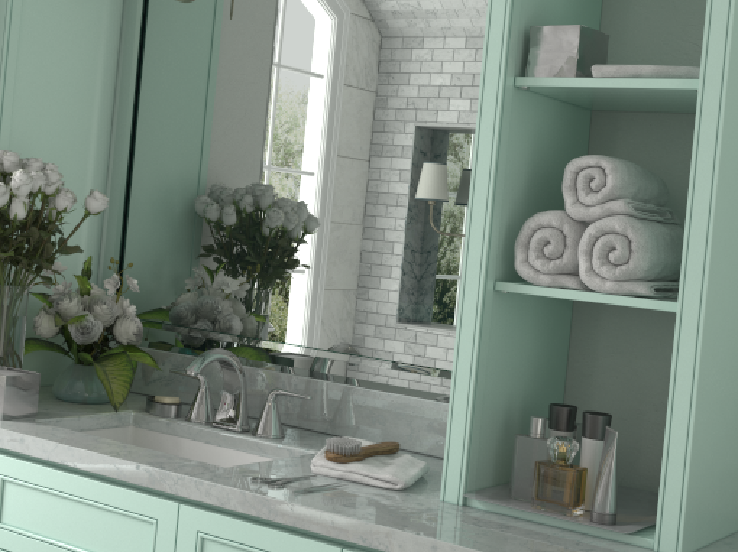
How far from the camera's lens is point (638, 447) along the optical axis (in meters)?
2.85

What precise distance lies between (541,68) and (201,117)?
1274 millimetres

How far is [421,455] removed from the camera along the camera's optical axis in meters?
3.11

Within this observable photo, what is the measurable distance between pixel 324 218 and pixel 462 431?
911 millimetres

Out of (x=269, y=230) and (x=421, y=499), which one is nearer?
(x=421, y=499)

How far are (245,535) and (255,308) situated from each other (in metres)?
1.00

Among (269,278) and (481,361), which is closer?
(481,361)

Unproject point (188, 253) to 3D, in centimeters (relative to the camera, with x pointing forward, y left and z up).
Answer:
(357, 50, 6)

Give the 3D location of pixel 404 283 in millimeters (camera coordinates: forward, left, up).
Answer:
(3181, -87, -19)

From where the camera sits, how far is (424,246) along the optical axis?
10.3 feet

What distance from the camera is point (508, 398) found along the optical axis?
271cm

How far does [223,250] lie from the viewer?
11.5 ft

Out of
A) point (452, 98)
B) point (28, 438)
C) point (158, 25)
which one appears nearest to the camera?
point (28, 438)

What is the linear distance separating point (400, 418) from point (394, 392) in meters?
0.07

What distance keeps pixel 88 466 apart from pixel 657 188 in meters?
1.33

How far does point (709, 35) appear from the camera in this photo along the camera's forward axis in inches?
91.6

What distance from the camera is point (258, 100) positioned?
11.3 feet

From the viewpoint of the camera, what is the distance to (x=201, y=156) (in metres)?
3.55

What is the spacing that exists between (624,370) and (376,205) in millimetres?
757

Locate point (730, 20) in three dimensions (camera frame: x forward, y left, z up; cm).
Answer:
(231, -65, 46)

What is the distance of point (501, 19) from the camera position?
2557 millimetres

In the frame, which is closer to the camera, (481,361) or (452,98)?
(481,361)

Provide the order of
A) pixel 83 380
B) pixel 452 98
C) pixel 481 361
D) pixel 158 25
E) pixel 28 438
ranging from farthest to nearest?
pixel 158 25
pixel 83 380
pixel 452 98
pixel 28 438
pixel 481 361
